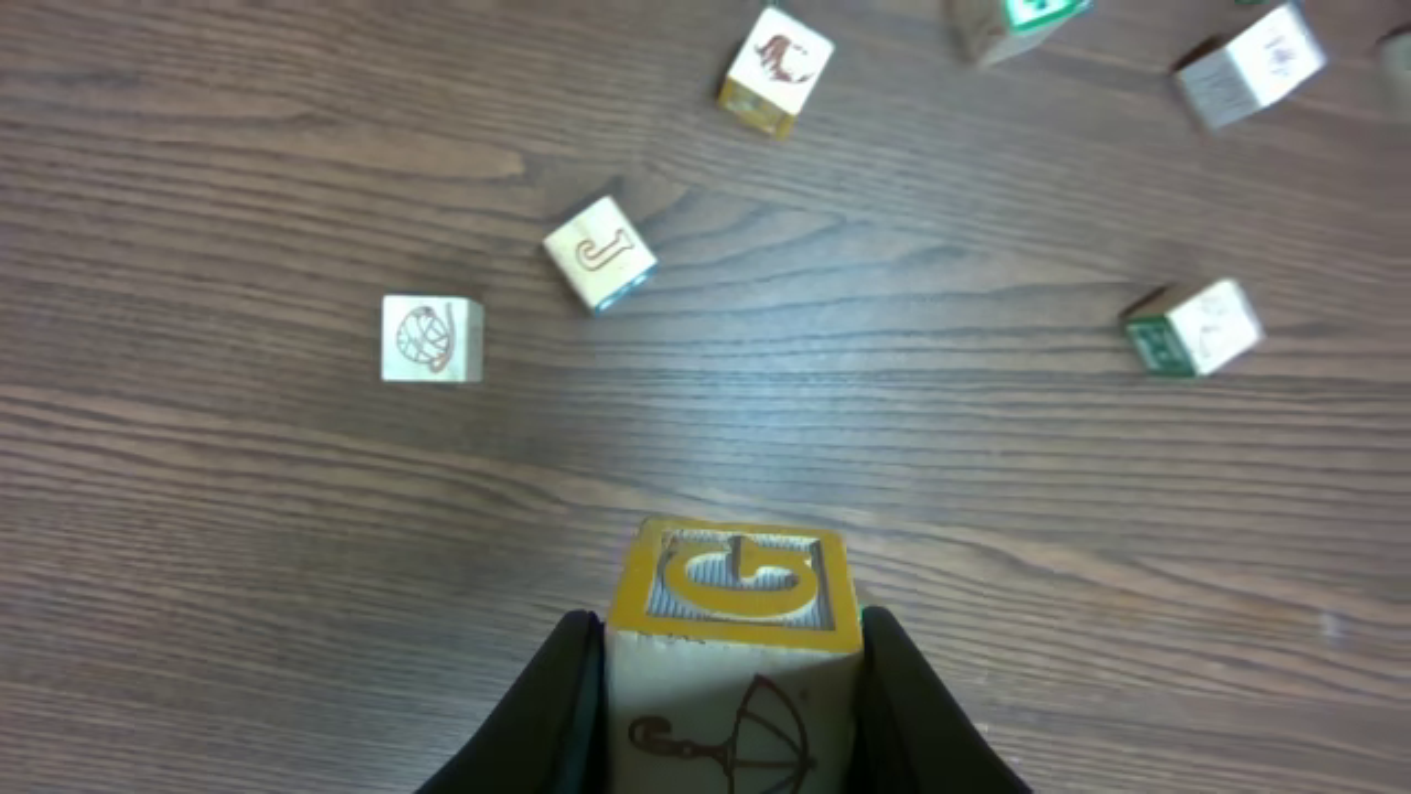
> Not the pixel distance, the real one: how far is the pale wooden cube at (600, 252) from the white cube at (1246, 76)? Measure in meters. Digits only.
0.267
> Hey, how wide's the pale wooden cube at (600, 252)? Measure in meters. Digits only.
0.030
